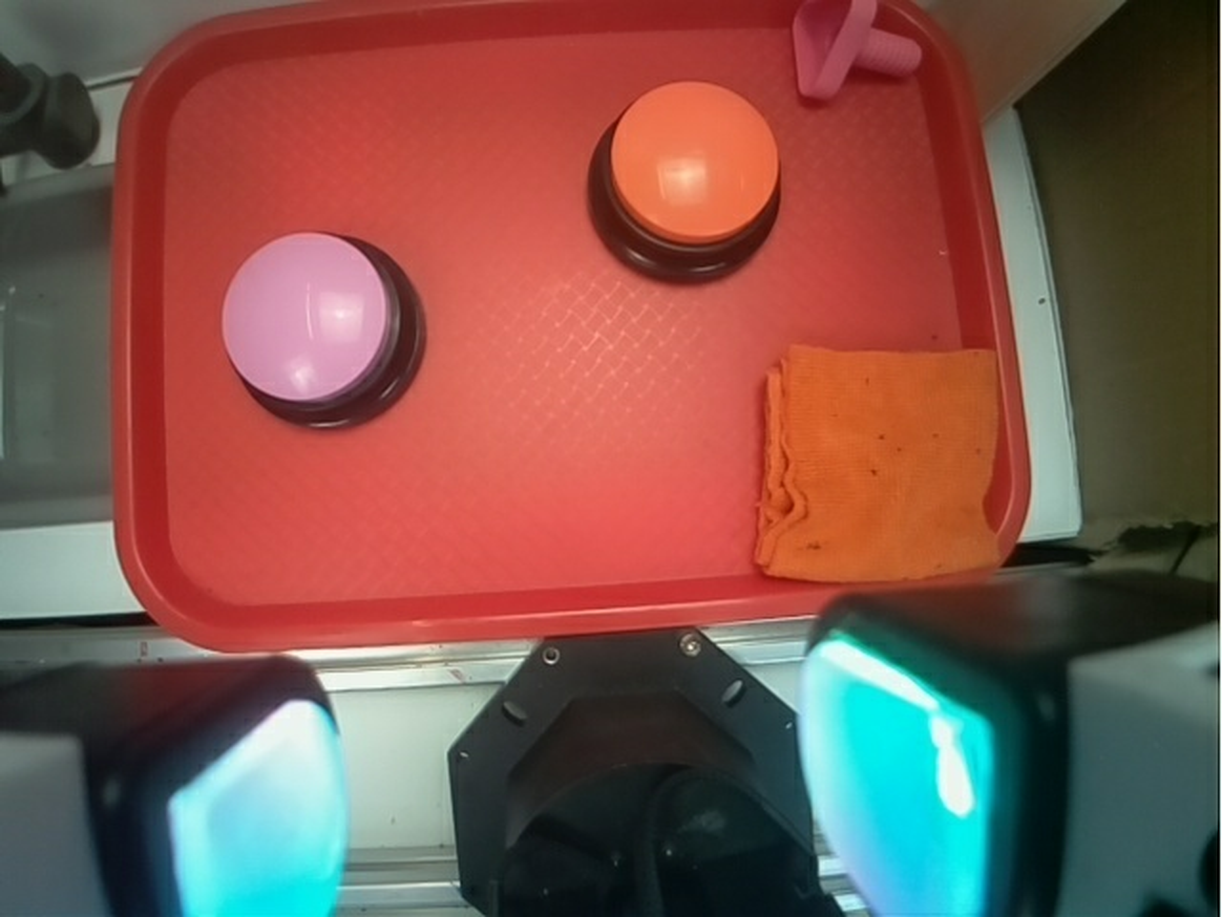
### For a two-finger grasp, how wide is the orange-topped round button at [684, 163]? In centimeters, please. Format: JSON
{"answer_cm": 6.7}

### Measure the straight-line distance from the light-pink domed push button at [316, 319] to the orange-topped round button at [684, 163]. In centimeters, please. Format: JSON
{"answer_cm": 16.1}

